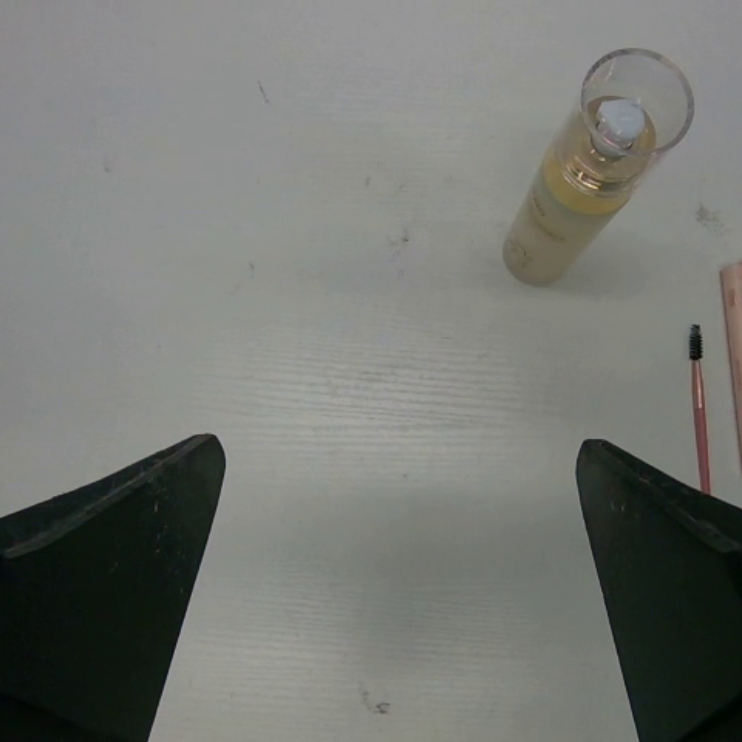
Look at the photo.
Q: After mirroring the image left-to-right, which would appear higher, the beige-liquid bottle near [633, 116] or the thin brush near [694, 331]?
A: The beige-liquid bottle
Q: Flicking between left and right images of a stereo camera here, which would appear to jump less: the pale pink tube near [731, 277] or the beige-liquid bottle near [633, 116]?
A: The pale pink tube
Q: If I rotate the picture 90 degrees clockwise, is the gripper above or below the beige-liquid bottle near [633, 116]?
A: Above
